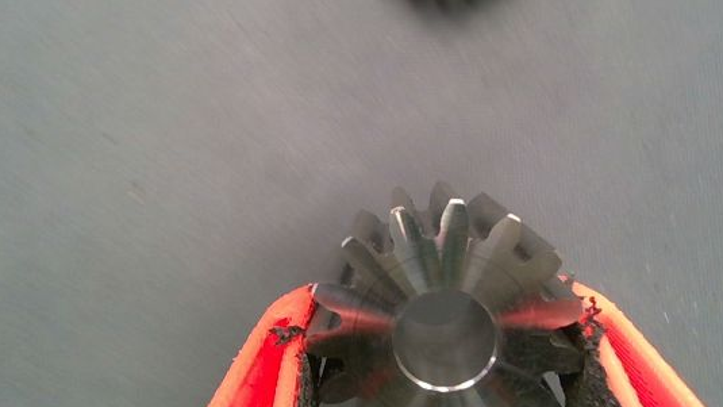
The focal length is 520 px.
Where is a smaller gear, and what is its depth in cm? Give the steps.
Pixel: (479, 321)
Edges: (346, 272), (556, 398)
Size in pixels = √((556 - 346)² + (398 - 272)²) = 245 px
Physical size ≈ 3.7 cm
Distance = focal length · physical size / size in pixels = 520 · 3.7 / 245 = 7.9 cm
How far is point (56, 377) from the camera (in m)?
0.142
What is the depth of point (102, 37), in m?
0.143
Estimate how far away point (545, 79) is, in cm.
15.1
